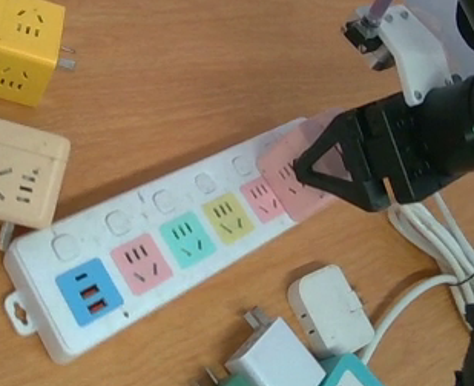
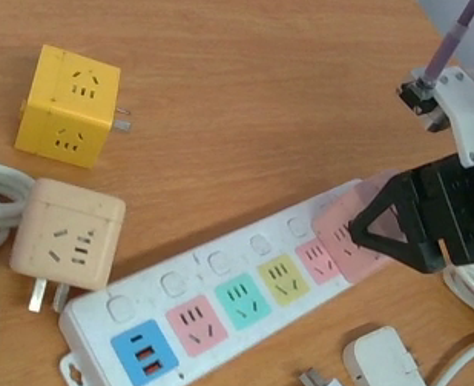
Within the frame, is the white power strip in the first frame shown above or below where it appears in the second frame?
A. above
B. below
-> A
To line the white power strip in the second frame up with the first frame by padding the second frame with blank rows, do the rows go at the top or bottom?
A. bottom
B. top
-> A
